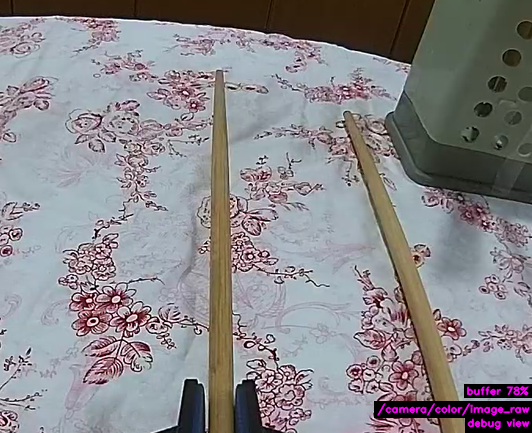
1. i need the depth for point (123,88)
Its depth is about 0.233 m.
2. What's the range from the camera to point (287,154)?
That's 0.217 m.
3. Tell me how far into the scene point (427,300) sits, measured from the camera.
Somewhere near 0.166 m.
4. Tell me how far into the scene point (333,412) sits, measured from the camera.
I'd say 0.132 m.
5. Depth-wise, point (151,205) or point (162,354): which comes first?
Point (162,354).
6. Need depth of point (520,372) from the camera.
Depth: 0.155 m.
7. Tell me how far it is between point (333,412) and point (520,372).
I'd say 0.079 m.
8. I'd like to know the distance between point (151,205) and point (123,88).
Best guess: 0.088 m.
